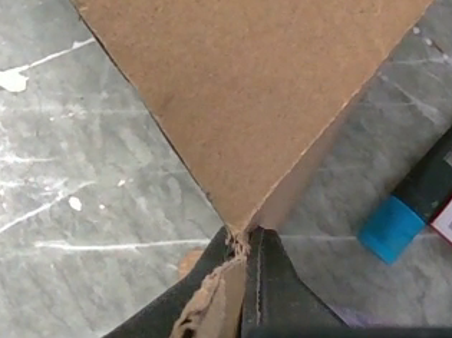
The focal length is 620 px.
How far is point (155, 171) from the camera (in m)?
0.364
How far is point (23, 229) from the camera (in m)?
0.357
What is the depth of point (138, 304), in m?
0.360
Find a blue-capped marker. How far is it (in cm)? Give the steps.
Pixel: (418, 198)
Endpoints: (413, 169), (447, 200)
Apparent span = √((447 − 413)² + (200 − 169)²) = 46 px
Actual span ≈ 2.6 cm
Depth = focal length × actual span ÷ apparent span = 620 × 2.6 ÷ 46 = 35.0 cm
